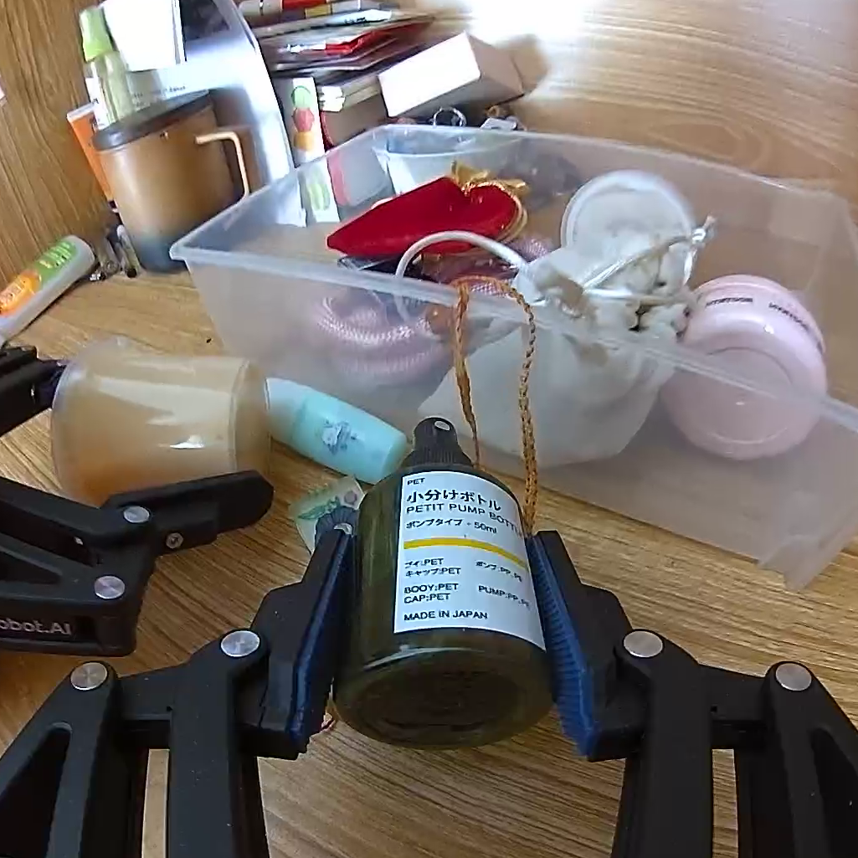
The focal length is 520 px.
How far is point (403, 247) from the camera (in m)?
0.197
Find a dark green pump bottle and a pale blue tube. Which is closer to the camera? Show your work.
Dark green pump bottle: pixel (454, 600), depth ~ 8.4 cm
Pale blue tube: pixel (336, 437), depth ~ 17.3 cm
Depths: 8.4 < 17.3
Closer: dark green pump bottle
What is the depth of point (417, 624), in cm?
8.1
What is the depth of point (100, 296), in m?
0.299
